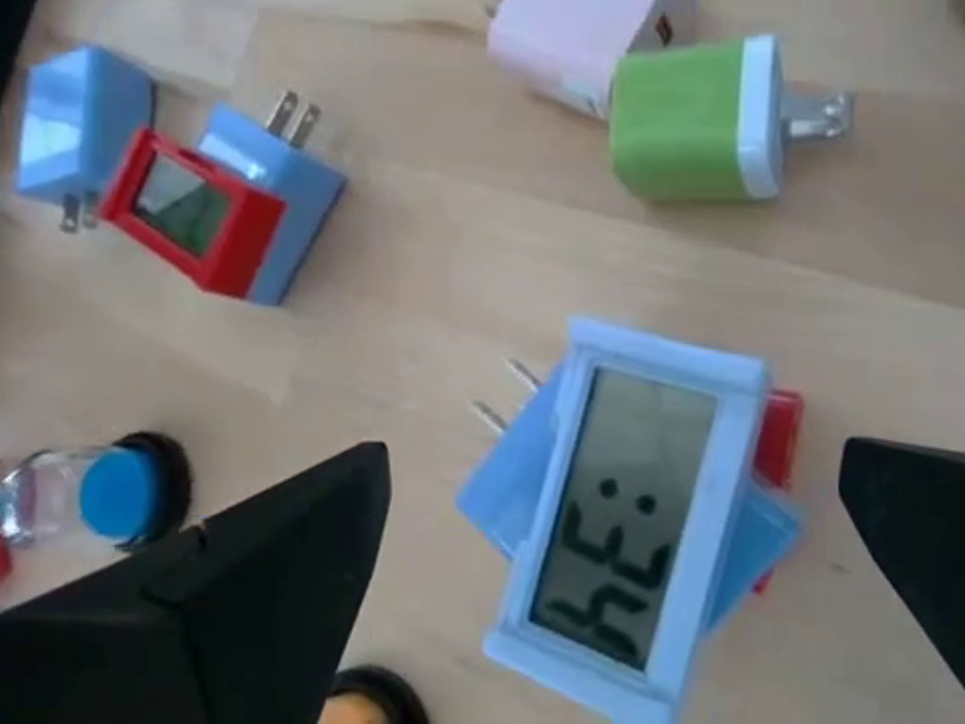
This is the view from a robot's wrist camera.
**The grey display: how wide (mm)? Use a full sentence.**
The breadth of the grey display is about 21 mm.

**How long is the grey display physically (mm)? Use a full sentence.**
Along its longest axis, the grey display measures 46 mm.

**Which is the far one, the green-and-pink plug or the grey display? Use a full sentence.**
Of the green-and-pink plug and the grey display, the one sitting further away is the green-and-pink plug.

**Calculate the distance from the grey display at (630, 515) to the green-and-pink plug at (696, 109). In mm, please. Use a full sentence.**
The segment joining the grey display and the green-and-pink plug has a length of 96 mm.

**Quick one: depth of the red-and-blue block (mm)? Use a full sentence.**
The range from the camera to the red-and-blue block is 207 mm.

